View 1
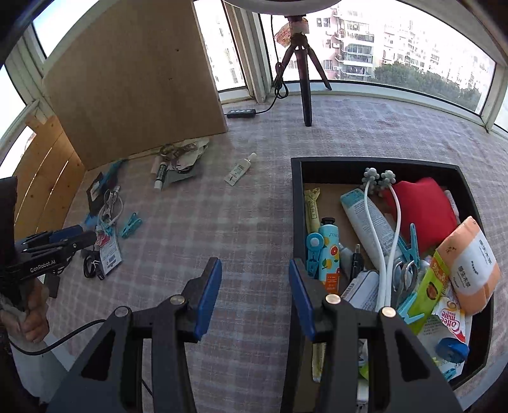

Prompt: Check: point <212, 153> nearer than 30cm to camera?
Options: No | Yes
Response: No

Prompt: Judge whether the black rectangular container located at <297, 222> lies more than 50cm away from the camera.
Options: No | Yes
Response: No

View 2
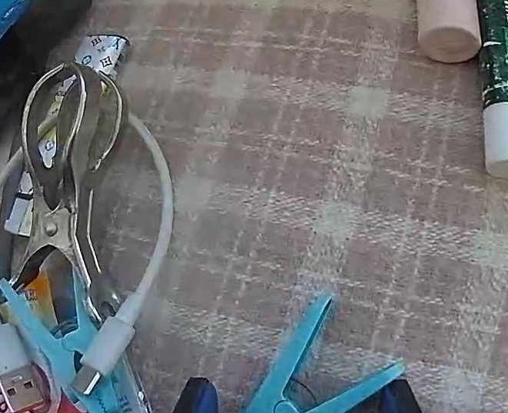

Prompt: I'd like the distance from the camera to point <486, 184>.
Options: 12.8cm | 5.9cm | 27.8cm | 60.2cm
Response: 12.8cm

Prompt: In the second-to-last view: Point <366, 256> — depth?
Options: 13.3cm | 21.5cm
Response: 21.5cm

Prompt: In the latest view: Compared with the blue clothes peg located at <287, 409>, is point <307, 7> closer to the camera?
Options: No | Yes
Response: No

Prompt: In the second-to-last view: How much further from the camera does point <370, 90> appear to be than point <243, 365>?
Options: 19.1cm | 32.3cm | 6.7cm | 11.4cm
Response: 19.1cm

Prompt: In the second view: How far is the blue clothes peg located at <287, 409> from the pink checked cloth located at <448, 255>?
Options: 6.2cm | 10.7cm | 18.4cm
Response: 6.2cm

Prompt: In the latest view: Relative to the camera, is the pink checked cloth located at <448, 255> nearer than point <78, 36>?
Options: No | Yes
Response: Yes

